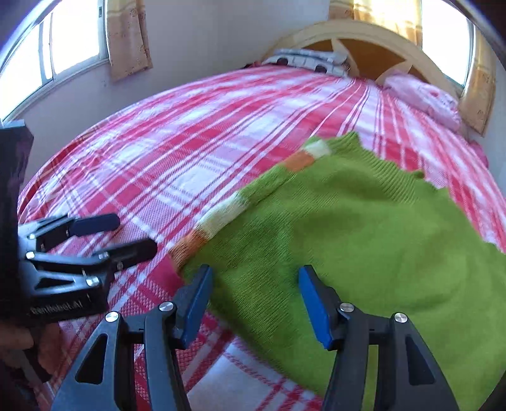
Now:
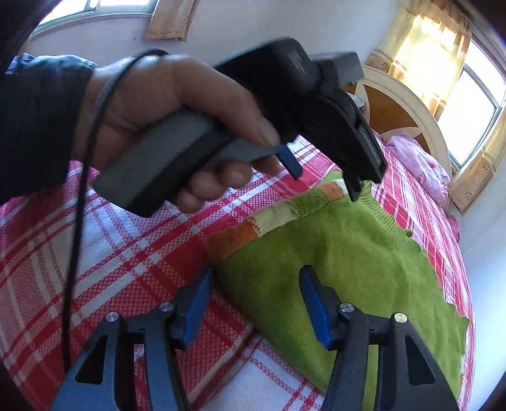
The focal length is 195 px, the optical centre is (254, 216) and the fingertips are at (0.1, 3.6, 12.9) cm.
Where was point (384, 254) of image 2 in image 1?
[388, 209]
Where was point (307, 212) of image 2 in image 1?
[261, 195]
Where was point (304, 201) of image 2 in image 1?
[255, 185]
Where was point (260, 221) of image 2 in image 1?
[206, 224]
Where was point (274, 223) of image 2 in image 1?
[222, 221]
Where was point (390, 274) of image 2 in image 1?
[400, 233]
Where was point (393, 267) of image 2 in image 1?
[403, 222]
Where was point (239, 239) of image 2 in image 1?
[190, 248]
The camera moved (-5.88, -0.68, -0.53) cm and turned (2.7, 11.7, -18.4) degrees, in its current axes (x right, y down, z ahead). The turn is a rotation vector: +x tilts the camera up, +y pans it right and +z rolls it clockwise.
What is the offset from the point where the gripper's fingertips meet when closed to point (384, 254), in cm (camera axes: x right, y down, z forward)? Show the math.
Same point in image 1: (388, 209)
Lens distortion: too large to triangulate
Estimated depth ≈ 16.6 cm
Right of the camera ≈ 13.4 cm
Down from the camera ≈ 3.9 cm
From the fingertips = (right, down, depth) - fingertips = (13.4, 3.9, 16.6) - (0.1, 3.6, 12.9) = (13.3, 0.3, 3.7) cm
Between the fingers? no
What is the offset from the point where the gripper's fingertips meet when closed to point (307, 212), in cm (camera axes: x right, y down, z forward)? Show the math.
Same point in image 1: (261, 195)
Lens distortion: small
Corrected for the turn = (261, 195) rotated by (-2.7, -11.7, 18.4) degrees = (226, 201)
Parallax in x = 226 - 307 = -81 px
Pixels from centre = 226 - 254 = -28 px
Depth = (focal length × move right - pixels from centre × move ahead) / parallax = (195 × (-5.88) - (-28) × (-0.53)) / (-81) = (-1146.6 - 14.84) / (-81) = -1161.44 / (-81) = 14.3 cm
Right of the camera = (x - centre x) × depth / focal length = (307 - 254) × 14.3 / 195 = 3.9 cm
Down from the camera = (y - centre y) × depth / focal length = (212 - 216) × 14.3 / 195 = -0.3 cm
From the fingertips = (right, down, depth) - fingertips = (3.9, -0.3, 14.3) - (0.1, 3.6, 12.9) = (3.8, -3.9, 1.4) cm
Between the fingers? no
